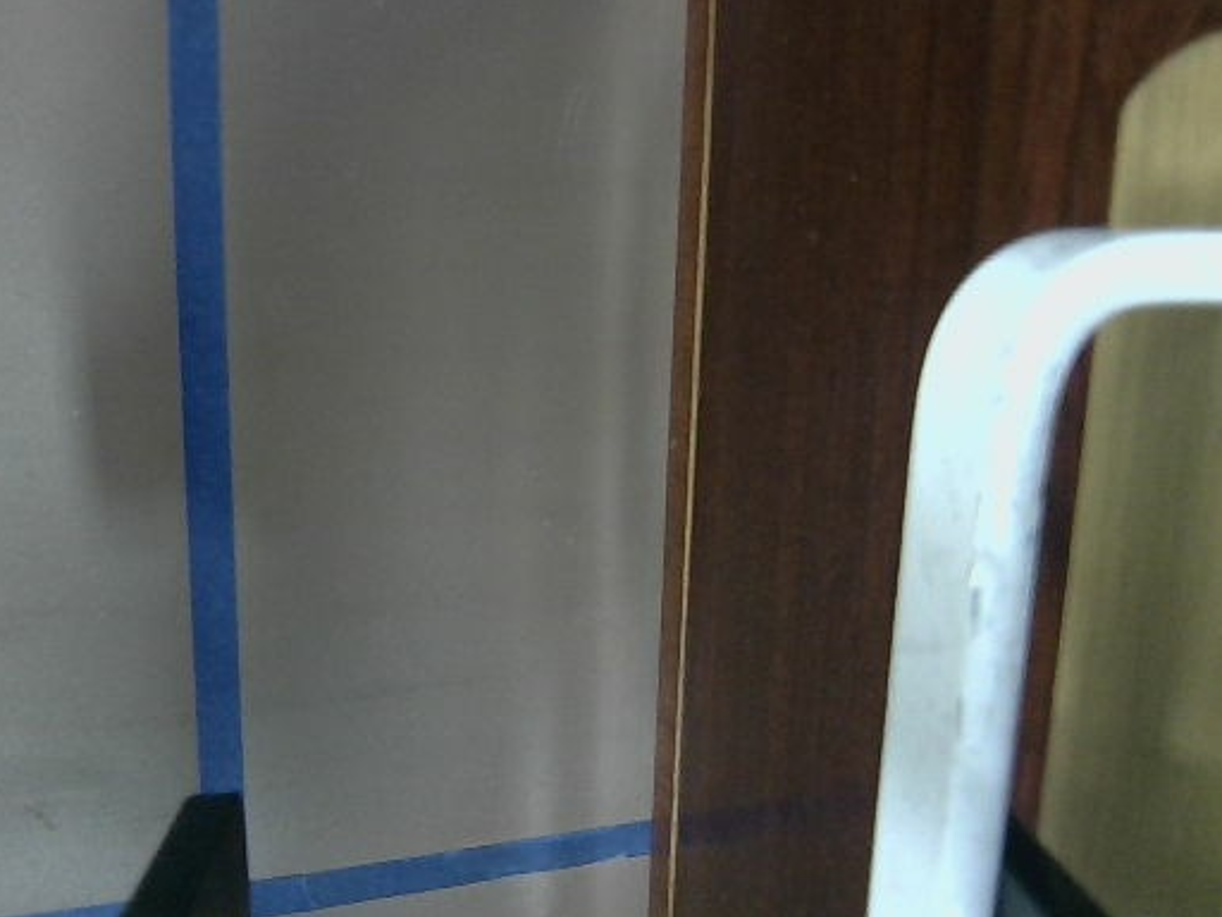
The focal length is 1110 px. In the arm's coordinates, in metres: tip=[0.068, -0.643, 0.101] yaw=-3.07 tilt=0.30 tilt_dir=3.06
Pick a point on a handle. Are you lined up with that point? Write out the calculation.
Handle: pixel (960, 626)
Where the gripper would land: (408, 590)
Error right in the picture ≈ 0.036 m
Error up in the picture ≈ 0.036 m, after correcting for the viewing angle (in raw pixels, the point is below the landing spot)
Picture right, in the arm's axes = (cos(yaw), sin(yaw)) = (cos(-3.07), sin(-3.07)) = (-0.997, -0.072)
Picture up, in the arm's axes = (-sin(yaw), cos(yaw)) = (0.072, -0.997)
Move = error right × picture right + error up × picture up = 0.036 × (-0.997, -0.072) + 0.036 × (0.072, -0.997) = (-0.033, -0.038) m
Target = tip + move = (0.068, -0.643) + (-0.033, -0.038) = (0.035, -0.681) m
Distance to move = √((-0.033)² + (-0.038)²) = 0.050 m
Lined up (within 0.02 m)? 0.050 ≥ 0.02, so no
